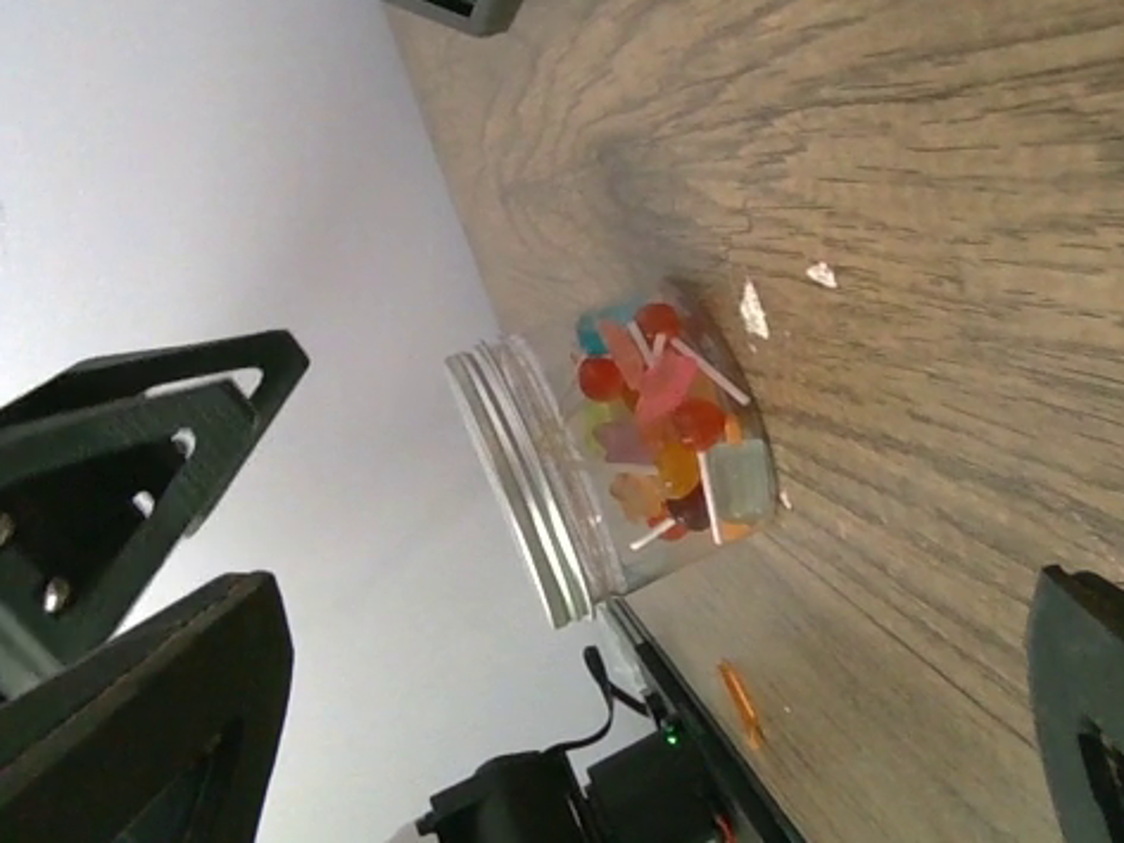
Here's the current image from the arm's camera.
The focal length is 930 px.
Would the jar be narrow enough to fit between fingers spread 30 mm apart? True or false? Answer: False.
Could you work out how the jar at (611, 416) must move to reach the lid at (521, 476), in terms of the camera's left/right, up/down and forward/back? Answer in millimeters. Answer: Left: 22 mm / down: 12 mm / back: 16 mm.
